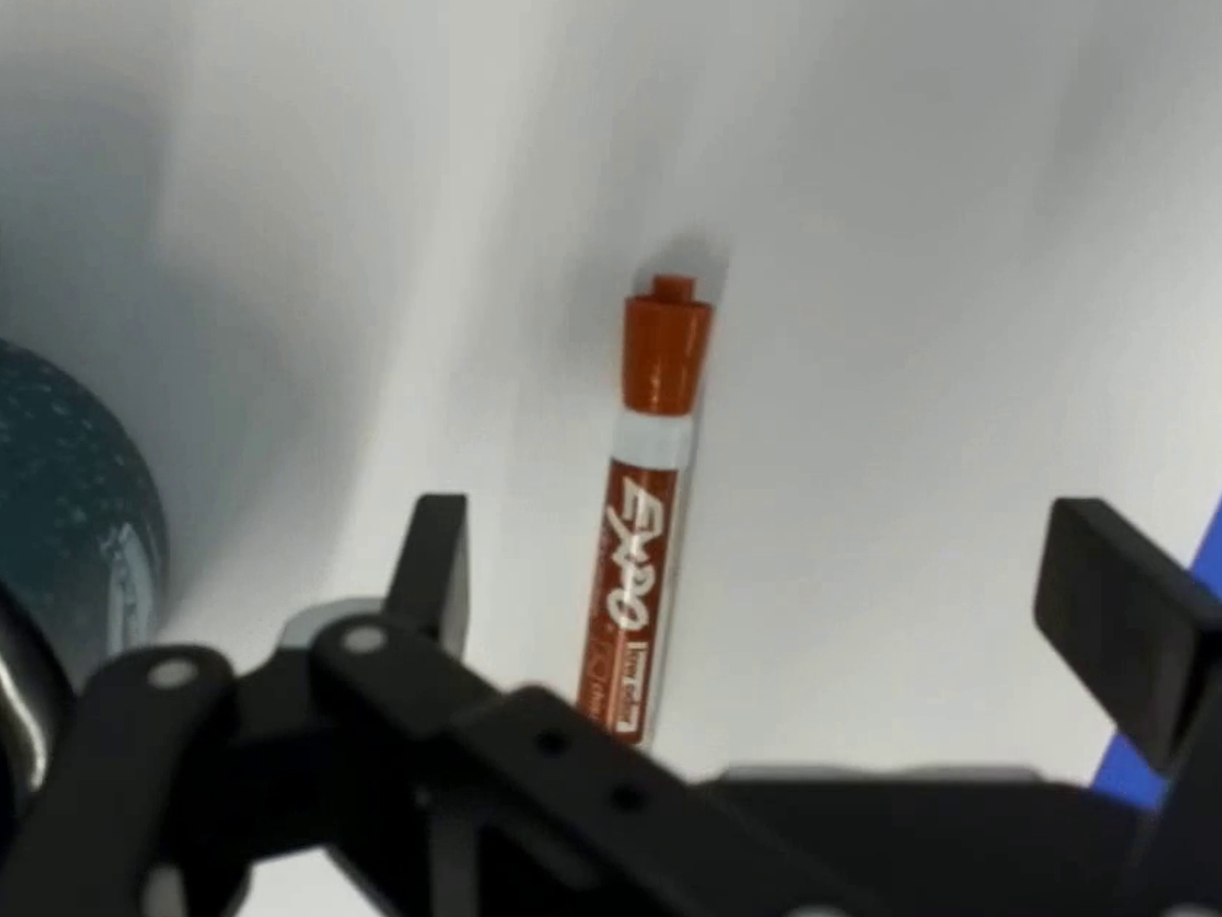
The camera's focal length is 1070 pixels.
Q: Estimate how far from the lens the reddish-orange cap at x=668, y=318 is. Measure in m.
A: 0.228 metres
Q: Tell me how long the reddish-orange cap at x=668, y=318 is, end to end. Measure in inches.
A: 1.2 inches
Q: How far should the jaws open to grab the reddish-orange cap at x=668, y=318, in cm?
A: 1.8 centimetres
